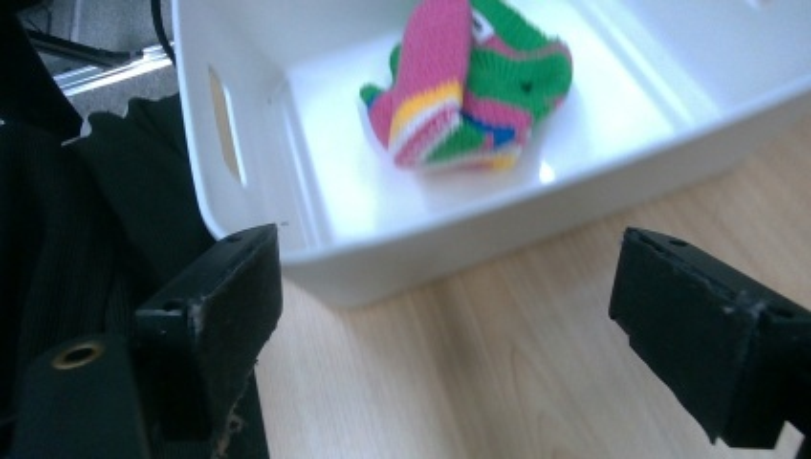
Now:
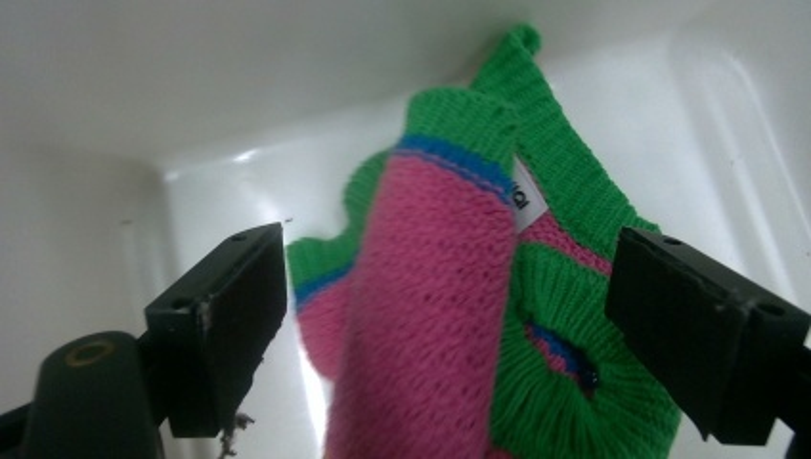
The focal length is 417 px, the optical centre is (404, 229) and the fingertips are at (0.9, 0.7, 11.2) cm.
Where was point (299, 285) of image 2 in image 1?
[368, 99]
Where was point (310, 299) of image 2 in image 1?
[376, 102]
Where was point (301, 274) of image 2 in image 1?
[369, 96]
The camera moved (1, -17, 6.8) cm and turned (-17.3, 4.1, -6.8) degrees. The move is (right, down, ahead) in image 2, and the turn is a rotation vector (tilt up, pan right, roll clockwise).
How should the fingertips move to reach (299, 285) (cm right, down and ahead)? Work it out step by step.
Match in image 1: (368, 99)
Lens distortion: small
Corrected for the turn = (368, 99) rotated by (17.3, -4.1, 6.8) degrees = (356, -67)
Disparity in y = -67 - 285 = -352 px
Pixels from centre = -67 - 229 = -296 px
Depth = (focal length * move down - pixels from centre * move ahead) / disparity = (417 * (-17) - (-296) * 6.8) / (-352) = (-7089 - (-2012.8)) / (-352) = -5076.2 / (-352) = 14.4 cm
Right of the camera = (x - centre x) * depth / focal length = (299 - 404) * 14.4 / 417 = -3.6 cm
Down from the camera = (y - centre y) * depth / focal length = (285 - 229) * 14.4 / 417 = 1.9 cm
From the fingertips = (right, down, depth) - fingertips = (-3.6, 1.9, 14.4) - (0.9, 0.7, 11.2) = (-4.5, 1.2, 3.2) cm
Between the fingers? no
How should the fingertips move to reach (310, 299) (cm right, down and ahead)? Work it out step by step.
Match in image 1: (376, 102)
Lens distortion: small
Corrected for the turn = (376, 102) rotated by (17.3, -4.1, 6.8) degrees = (365, -61)
Disparity in y = -61 - 299 = -360 px
Pixels from centre = -61 - 229 = -290 px
Depth = (focal length * move down - pixels from centre * move ahead) / disparity = (417 * (-17) - (-290) * 6.8) / (-360) = (-7089 - (-1972)) / (-360) = -5117 / (-360) = 14.2 cm
Right of the camera = (x - centre x) * depth / focal length = (310 - 404) * 14.2 / 417 = -3.2 cm
Down from the camera = (y - centre y) * depth / focal length = (299 - 229) * 14.2 / 417 = 2.4 cm
From the fingertips = (right, down, depth) - fingertips = (-3.2, 2.4, 14.2) - (0.9, 0.7, 11.2) = (-4.1, 1.7, 3.0) cm
Between the fingers? no
